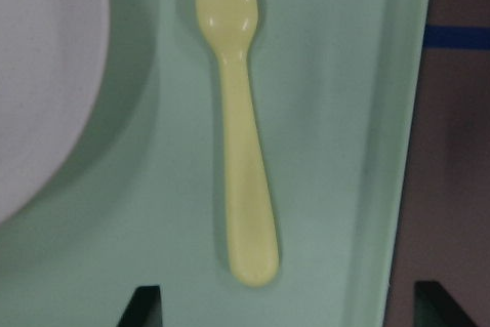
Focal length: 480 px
Estimate the distance between the fingertips and the off-white plate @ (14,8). Give it in centimetres. Digits only.
16.8
